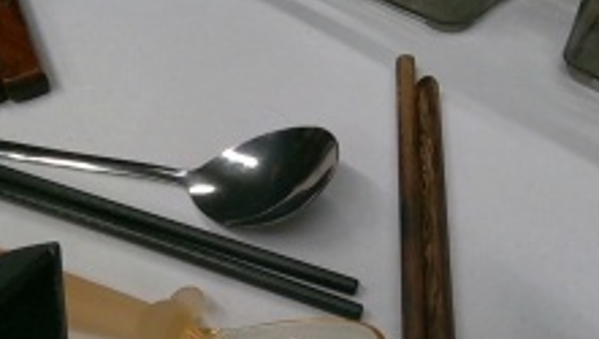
Question: distance from camera to the amber plastic spoon @ <153, 324>?
Answer: ~0.140 m.

Question: If you stretched a string from the spot at <23, 169> straight to the amber plastic spoon @ <153, 324>, how long would it be?
Answer: ~0.089 m.

Question: Between the spot at <218, 4> and the spot at <532, 202>, which is at greater depth?
Answer: The spot at <218, 4>.

Question: How do the spot at <139, 98> and the spot at <150, 229> compare, which is closer to the camera?
Answer: The spot at <150, 229>.

Question: is the spot at <23, 169> closer than 0.13 m to the camera
(yes/no)
Answer: No.

